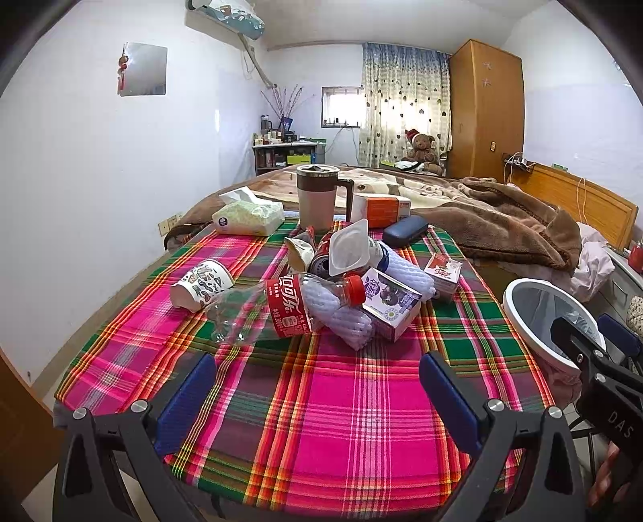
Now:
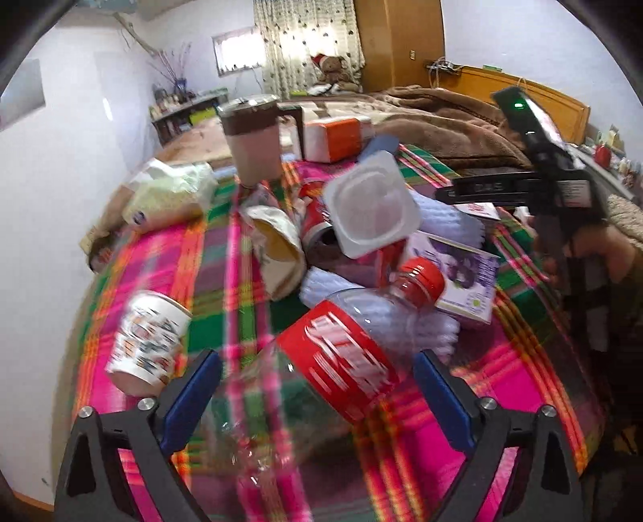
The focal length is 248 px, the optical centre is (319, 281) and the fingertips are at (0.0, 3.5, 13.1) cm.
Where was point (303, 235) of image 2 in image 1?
[313, 260]
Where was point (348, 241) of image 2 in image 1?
[332, 265]
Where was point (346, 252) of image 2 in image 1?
[329, 272]
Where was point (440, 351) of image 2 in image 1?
[352, 332]
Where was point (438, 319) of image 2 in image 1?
[358, 313]
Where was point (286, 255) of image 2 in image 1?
[300, 268]
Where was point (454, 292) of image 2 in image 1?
[380, 304]
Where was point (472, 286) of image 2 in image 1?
[393, 305]
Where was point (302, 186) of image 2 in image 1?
[329, 235]
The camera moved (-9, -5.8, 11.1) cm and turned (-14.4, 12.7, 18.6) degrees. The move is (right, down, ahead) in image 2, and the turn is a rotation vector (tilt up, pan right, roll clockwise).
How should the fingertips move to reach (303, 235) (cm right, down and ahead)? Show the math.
Same point in image 1: (313, 260)
Lens distortion: small
Corrected for the turn = (313, 260) rotated by (14.4, -12.7, -18.6) degrees = (238, 206)
Shift in x = 238 - 303 = -65 px
Pixels from centre = 238 - 319 = -81 px
Depth = (focal length · move right - pixels from centre · move ahead) / shift = (248 · (-9) - (-81) · 11.1) / (-65) = (-2232 - (-899.1)) / (-65) = -1332.9 / (-65) = 20.5 cm
Right of the camera = (x - centre x) · depth / focal length = (303 - 319) · 20.5 / 248 = -1.3 cm
Down from the camera = (y - centre y) · depth / focal length = (235 - 281) · 20.5 / 248 = -3.8 cm
From the fingertips = (right, down, depth) - fingertips = (-1.3, -3.8, 20.5) - (0.0, 3.5, 13.1) = (-1.3, -7.3, 7.4) cm
Between the fingers? no
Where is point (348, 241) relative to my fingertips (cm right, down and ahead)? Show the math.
Same point in image 1: (332, 265)
Lens distortion: small
Corrected for the turn = (332, 265) rotated by (14.4, -12.7, -18.6) degrees = (260, 206)
Shift in x = 260 - 348 = -88 px
Pixels from centre = 260 - 319 = -59 px
Depth = (focal length · move right - pixels from centre · move ahead) / shift = (248 · (-9) - (-59) · 11.1) / (-88) = (-2232 - (-654.9)) / (-88) = -1577.1 / (-88) = 17.9 cm
Right of the camera = (x - centre x) · depth / focal length = (348 - 319) · 17.9 / 248 = 2.1 cm
Down from the camera = (y - centre y) · depth / focal length = (241 - 281) · 17.9 / 248 = -2.9 cm
From the fingertips = (right, down, depth) - fingertips = (2.1, -2.9, 17.9) - (0.0, 3.5, 13.1) = (2.1, -6.4, 4.8) cm
Between the fingers? no
